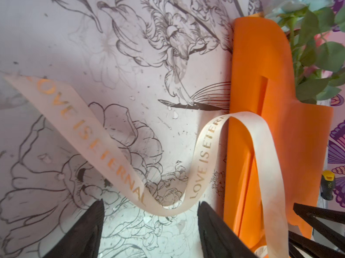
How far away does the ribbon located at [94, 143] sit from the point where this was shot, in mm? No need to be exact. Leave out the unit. 96
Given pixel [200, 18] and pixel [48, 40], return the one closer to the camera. pixel [48, 40]
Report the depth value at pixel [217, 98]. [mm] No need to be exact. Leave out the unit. 191
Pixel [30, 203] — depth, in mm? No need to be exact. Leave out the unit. 75
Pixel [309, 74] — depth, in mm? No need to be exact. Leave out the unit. 251
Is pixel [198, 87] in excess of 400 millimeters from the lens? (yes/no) no
